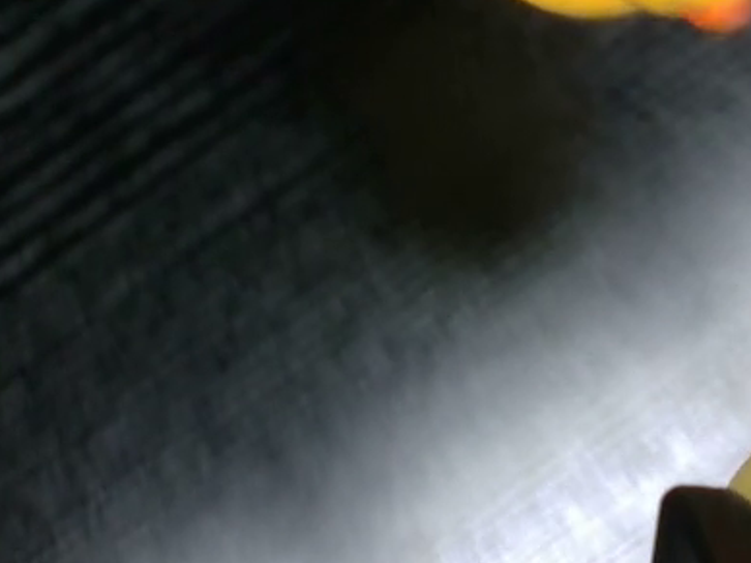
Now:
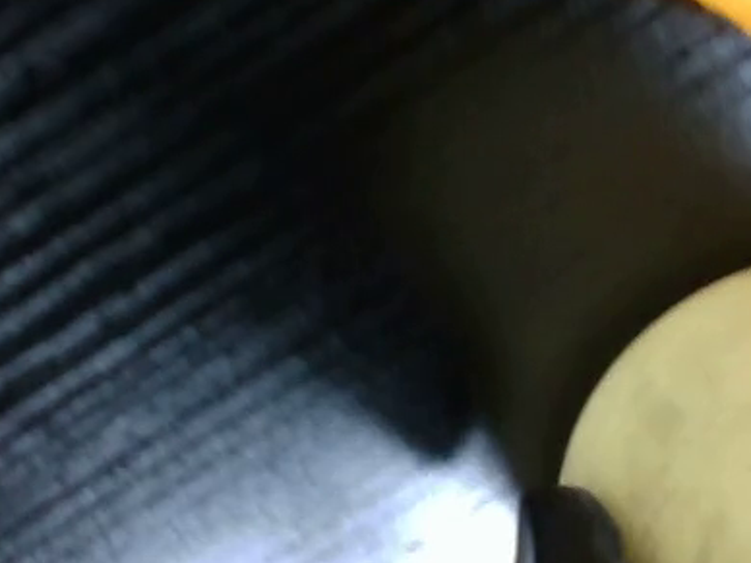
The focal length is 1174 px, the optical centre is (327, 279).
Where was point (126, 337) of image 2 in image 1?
[127, 213]
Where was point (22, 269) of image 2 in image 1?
[57, 164]
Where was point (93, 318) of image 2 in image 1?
[104, 199]
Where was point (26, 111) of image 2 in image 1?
[58, 52]
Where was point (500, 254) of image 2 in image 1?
[376, 147]
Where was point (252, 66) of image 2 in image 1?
[205, 21]
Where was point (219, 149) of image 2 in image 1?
[185, 77]
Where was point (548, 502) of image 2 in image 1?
on the gripper
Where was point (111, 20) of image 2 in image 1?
out of view
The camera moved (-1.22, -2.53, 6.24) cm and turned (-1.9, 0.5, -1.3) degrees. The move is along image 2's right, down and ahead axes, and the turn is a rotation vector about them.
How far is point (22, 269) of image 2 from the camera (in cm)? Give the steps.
Same point in image 1: (57, 164)
Lens distortion: small
With the camera's turn undone = (57, 164) rotated by (1.9, -0.5, 1.3) degrees = (48, 118)
Parallax in y = 118 - 269 = -151 px
Pixels from centre = 118 - 279 = -161 px
Depth = (focal length · move down - pixels from centre · move ahead) / parallax = (1174 · (-2.53) - (-161) · 6.24) / (-151) = (-2970.22 - (-1004.64)) / (-151) = -1965.58 / (-151) = 13.0 cm
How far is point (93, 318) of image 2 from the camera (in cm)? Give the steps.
Same point in image 1: (104, 199)
Lens distortion: small
With the camera's turn undone = (104, 199) rotated by (1.9, -0.5, 1.3) degrees = (95, 154)
Parallax in y = 154 - 318 = -164 px
Pixels from centre = 154 - 279 = -125 px
Depth = (focal length · move down - pixels from centre · move ahead) / parallax = (1174 · (-2.53) - (-125) · 6.24) / (-164) = (-2970.22 - (-780)) / (-164) = -2190.22 / (-164) = 13.4 cm
